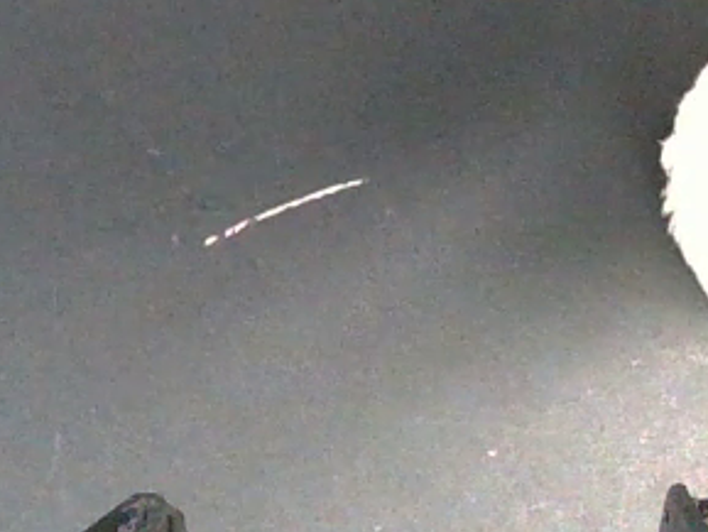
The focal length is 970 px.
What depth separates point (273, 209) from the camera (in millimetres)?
238

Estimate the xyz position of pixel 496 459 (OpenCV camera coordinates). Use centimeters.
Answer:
(3.6, 4.8, 24.2)

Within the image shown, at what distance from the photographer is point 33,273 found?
23.5cm

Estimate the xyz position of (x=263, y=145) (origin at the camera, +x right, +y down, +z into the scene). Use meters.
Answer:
(-0.022, -0.030, 0.237)

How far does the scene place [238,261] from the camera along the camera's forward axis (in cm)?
23.8

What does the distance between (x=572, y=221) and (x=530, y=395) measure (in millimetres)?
45

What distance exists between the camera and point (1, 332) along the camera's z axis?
0.772 ft

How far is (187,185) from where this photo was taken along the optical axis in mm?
236

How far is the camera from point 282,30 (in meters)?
0.237

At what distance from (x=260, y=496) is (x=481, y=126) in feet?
0.347

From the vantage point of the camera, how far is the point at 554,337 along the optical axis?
242mm

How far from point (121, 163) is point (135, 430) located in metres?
0.064

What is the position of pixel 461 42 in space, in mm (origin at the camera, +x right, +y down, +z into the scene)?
(27, -56, 239)

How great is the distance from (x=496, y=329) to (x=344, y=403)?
42 mm

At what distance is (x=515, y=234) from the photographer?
0.790ft

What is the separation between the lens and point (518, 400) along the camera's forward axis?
0.242 m

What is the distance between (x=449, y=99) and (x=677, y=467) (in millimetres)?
110

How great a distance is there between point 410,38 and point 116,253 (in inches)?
3.50
